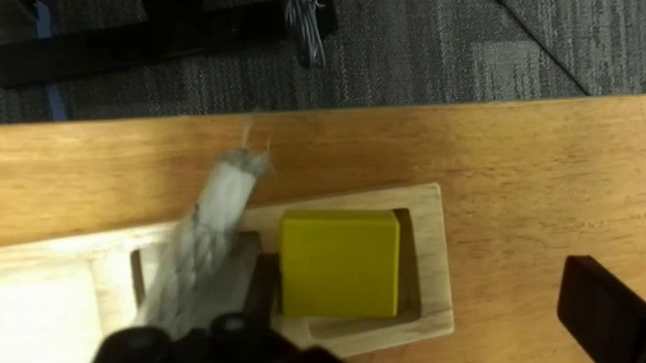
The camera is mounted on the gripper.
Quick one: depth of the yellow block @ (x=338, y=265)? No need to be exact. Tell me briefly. 14cm, roughly.
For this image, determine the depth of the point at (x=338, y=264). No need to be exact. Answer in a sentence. It's 14cm away.
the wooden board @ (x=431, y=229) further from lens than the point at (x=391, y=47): No.
